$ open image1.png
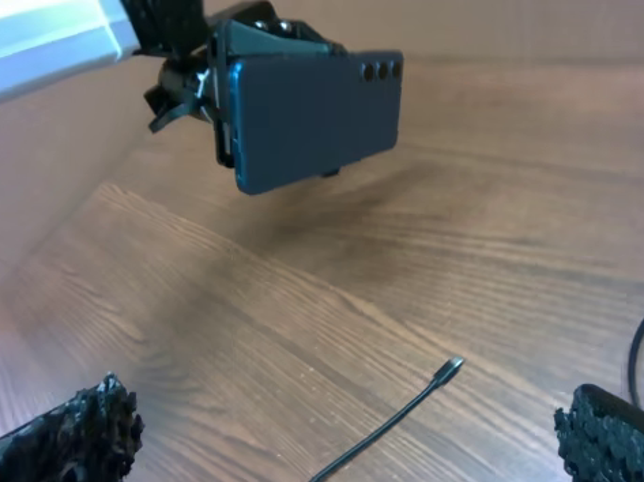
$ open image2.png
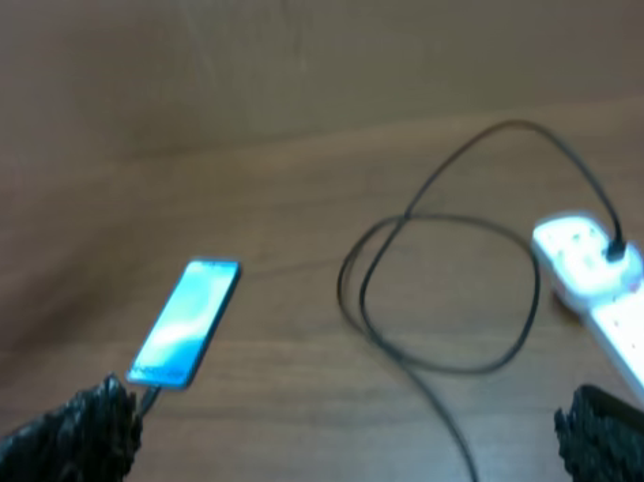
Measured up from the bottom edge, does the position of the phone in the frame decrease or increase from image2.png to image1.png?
Increase.
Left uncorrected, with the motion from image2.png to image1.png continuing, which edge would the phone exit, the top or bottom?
Top.
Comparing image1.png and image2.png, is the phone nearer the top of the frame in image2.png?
No.
